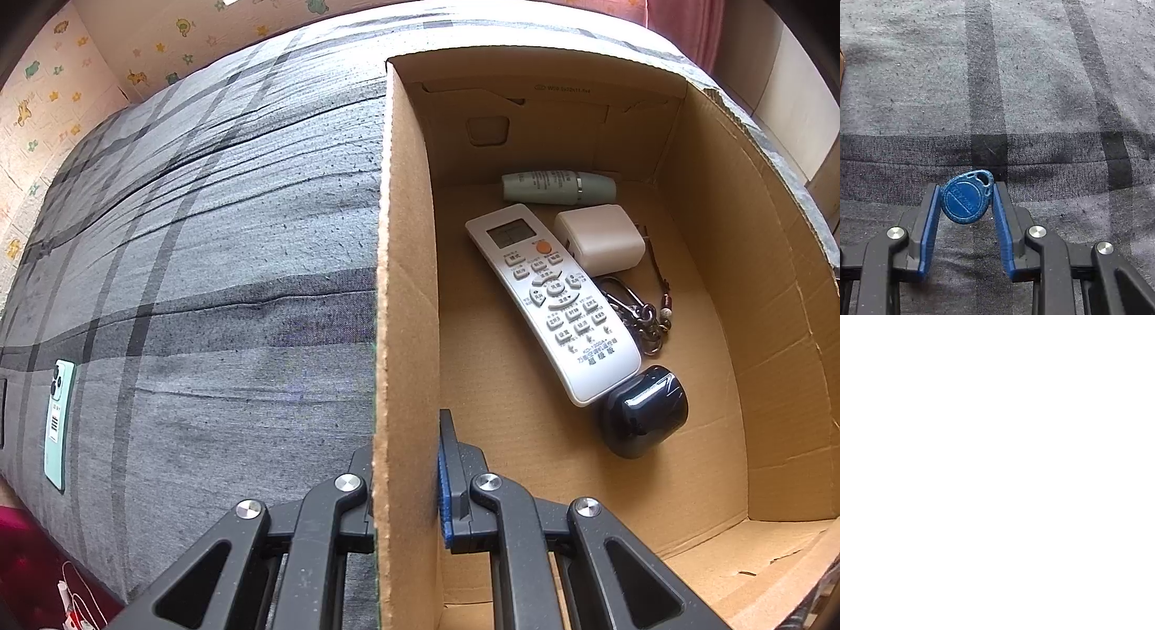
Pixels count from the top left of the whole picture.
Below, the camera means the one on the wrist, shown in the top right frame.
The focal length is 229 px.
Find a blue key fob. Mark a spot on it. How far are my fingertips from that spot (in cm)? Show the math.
Where the fingertips would meet: at (968, 194), depth ≈ 12.9 cm
Blue key fob: at (966, 202), depth ≈ 11.6 cm
Ahead = object depth − fingertip depth = 11.6 − 12.9 = -1.3 cm
Right of the fingertips ≈ -0.1 cm
Down from the fingertips ≈ 0.1 cm
Straight-line distance = √(ahead² + right² + down²) = √((-1.3)² + (-0.1)² + 0.1²) = 1.3 cm
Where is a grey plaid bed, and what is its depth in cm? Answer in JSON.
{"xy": [1007, 59], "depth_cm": 19.9}
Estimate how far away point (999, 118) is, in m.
0.180
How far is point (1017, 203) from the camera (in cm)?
16.0
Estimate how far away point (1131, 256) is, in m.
0.140
